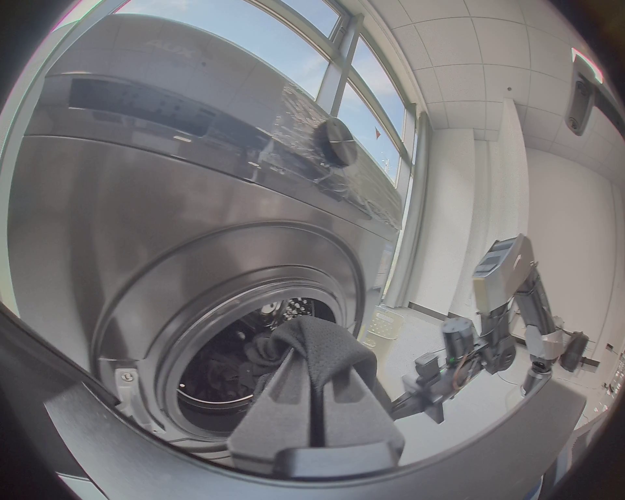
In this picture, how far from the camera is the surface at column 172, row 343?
0.11 metres
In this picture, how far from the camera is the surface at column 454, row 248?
1.85 metres
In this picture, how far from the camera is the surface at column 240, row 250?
0.14 metres
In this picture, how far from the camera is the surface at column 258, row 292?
0.17 metres
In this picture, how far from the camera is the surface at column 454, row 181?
1.85 metres
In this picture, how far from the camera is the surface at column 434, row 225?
2.01 metres
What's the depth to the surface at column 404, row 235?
2.01 metres
